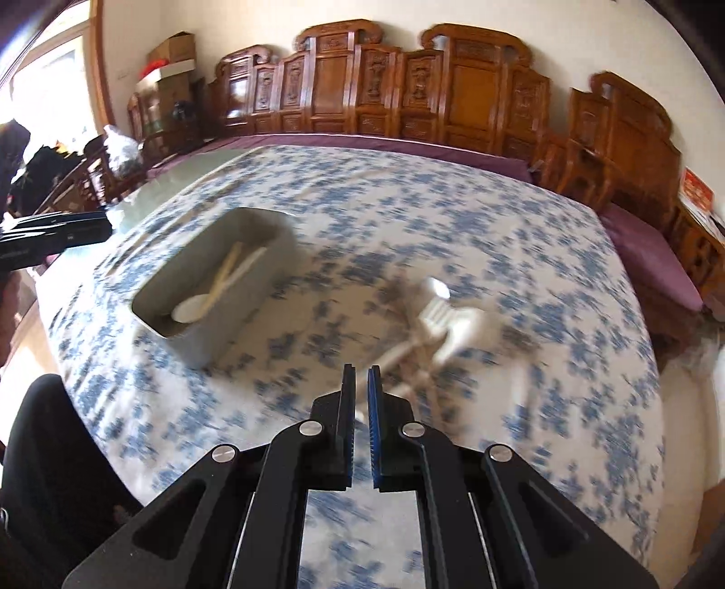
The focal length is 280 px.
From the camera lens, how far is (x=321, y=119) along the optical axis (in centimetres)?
124.0

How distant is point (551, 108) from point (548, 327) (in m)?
1.220

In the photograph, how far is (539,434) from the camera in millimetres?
188

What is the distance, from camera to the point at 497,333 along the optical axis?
24.9cm

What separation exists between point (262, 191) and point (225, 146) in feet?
3.923

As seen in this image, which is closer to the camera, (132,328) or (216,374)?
(216,374)

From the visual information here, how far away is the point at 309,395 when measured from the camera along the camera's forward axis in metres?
0.226

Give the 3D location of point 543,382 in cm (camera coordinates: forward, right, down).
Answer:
(22.1, 17.6, 7.4)

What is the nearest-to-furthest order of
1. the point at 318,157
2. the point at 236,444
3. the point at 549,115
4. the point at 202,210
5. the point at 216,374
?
the point at 236,444
the point at 216,374
the point at 202,210
the point at 318,157
the point at 549,115

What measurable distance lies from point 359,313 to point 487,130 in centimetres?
118.0

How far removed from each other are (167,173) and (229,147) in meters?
0.643

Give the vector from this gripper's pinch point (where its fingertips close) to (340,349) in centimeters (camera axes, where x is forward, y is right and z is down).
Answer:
(12.8, -2.0, 0.4)

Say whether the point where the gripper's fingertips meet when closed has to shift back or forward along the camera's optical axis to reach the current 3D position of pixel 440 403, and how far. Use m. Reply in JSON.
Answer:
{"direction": "forward", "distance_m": 0.089}

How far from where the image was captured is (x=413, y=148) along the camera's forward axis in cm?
101.4

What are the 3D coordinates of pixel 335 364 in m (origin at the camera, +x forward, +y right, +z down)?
(0.247, -0.022, 0.053)

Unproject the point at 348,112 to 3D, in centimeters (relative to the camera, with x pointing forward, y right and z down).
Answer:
(116.6, -6.4, -98.0)

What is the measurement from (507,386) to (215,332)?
27.6cm

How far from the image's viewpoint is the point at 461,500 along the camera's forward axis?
0.050m

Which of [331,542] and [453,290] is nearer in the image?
[331,542]

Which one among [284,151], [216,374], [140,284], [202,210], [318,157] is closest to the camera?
[216,374]

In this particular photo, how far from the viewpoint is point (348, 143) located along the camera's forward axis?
42.24 inches

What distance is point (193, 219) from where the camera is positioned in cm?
45.4

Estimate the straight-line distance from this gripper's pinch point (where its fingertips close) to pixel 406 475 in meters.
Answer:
0.065

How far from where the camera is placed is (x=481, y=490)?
0.061 metres

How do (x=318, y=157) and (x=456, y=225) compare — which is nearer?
(x=456, y=225)

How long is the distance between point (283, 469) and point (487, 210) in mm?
493

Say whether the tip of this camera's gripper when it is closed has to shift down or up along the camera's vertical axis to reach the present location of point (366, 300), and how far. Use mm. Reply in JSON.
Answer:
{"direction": "up", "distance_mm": 43}
